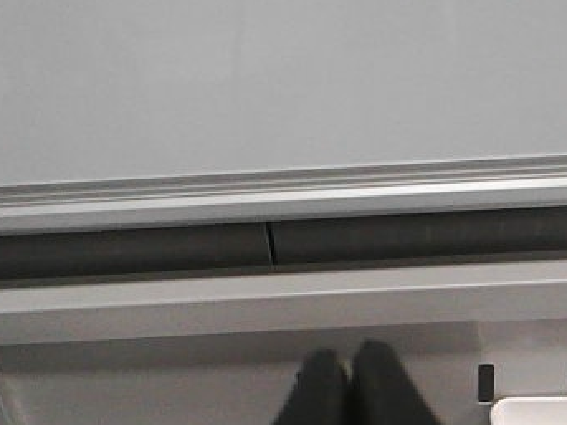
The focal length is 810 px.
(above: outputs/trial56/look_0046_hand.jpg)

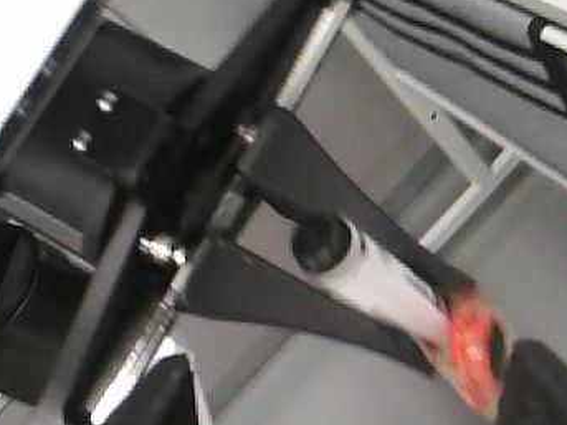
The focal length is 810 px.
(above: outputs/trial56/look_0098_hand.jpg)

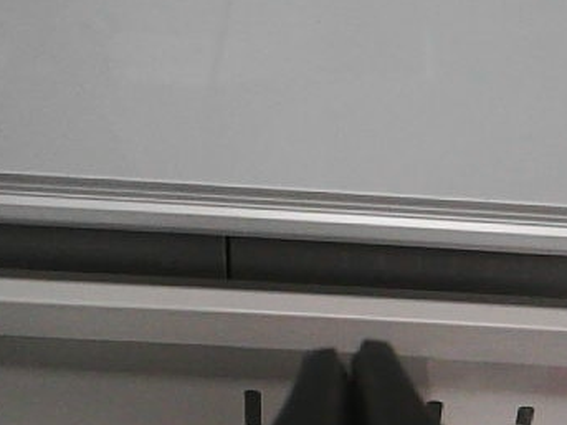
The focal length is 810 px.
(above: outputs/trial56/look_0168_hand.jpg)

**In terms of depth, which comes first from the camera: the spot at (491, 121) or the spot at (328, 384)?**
Looks like the spot at (328, 384).

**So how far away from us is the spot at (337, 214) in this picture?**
About 29.9 centimeters from the camera.

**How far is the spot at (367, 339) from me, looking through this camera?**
I'd estimate 33.1 centimeters.

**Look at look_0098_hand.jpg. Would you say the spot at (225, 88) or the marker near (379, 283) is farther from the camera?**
Looks like the spot at (225, 88).

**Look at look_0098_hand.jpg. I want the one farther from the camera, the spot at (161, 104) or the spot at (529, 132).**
The spot at (529, 132) sits farther back.

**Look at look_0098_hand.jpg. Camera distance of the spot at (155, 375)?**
Its depth is about 10.5 centimeters.

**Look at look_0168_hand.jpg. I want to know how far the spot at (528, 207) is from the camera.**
Roughly 30.0 centimeters.

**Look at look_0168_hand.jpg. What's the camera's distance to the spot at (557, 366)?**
Depth: 33.5 centimeters.

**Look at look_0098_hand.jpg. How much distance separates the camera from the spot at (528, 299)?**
About 122.2 centimeters.

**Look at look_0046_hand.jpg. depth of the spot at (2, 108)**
29.0 centimeters or so.

